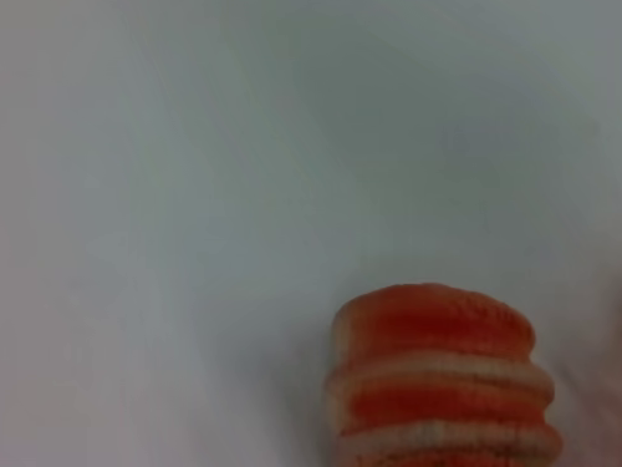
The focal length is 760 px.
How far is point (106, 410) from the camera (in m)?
0.22
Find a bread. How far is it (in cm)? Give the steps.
Position in the image: (438, 380)
Endpoints: (329, 374), (547, 374)
Apparent size = 547 - 329 = 218 px
True size ≈ 6.0 cm
Distance = focal length * true size / apparent size = 760 * 6.0 / 218 = 20.9 cm
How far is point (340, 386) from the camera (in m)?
0.21
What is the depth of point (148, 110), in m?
0.26
